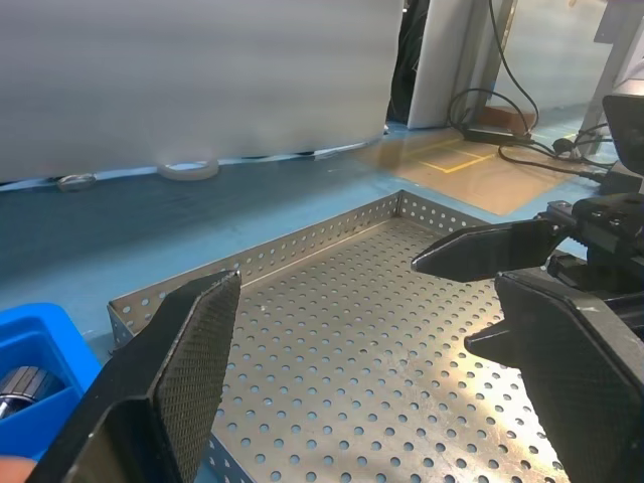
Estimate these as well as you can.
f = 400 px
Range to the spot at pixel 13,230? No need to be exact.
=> 17 inches.
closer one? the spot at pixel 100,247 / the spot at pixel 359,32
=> The spot at pixel 100,247.
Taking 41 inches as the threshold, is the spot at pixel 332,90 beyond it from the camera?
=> No.
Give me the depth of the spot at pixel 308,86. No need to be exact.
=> 28 inches.
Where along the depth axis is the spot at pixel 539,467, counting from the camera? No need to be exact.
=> 10 inches.
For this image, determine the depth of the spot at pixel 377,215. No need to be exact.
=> 21 inches.
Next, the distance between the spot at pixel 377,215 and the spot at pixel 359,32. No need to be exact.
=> 16 inches.
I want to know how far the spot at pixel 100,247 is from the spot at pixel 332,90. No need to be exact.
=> 20 inches.
